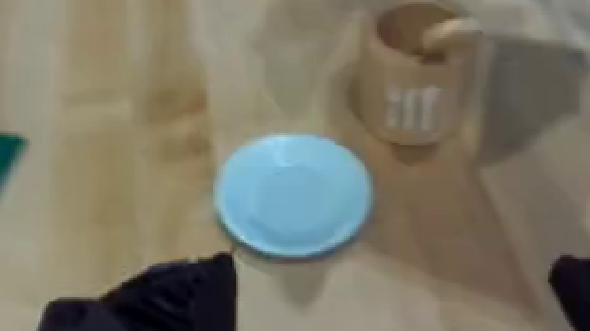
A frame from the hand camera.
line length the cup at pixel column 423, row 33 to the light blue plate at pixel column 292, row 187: 0.110 metres.
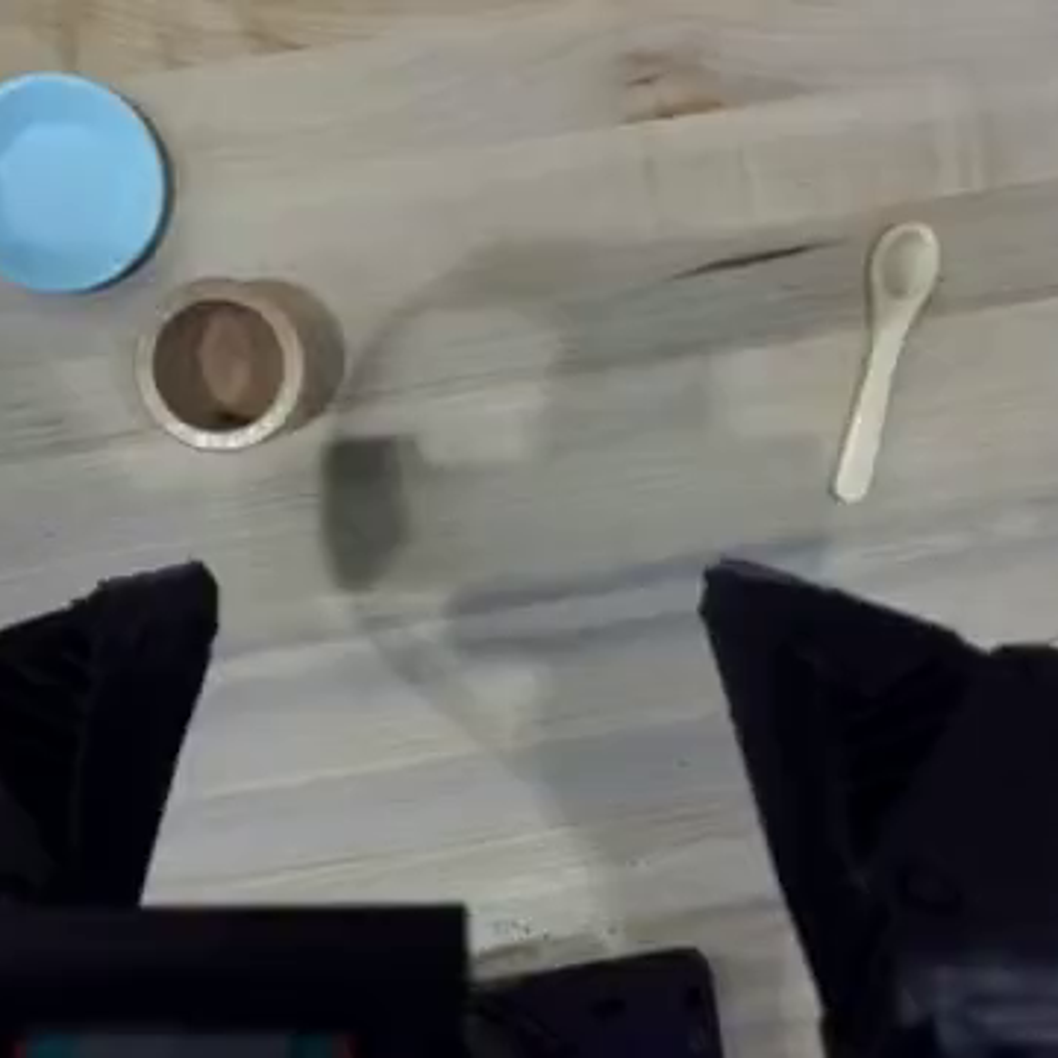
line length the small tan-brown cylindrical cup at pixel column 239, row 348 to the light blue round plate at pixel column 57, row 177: 0.102 metres.
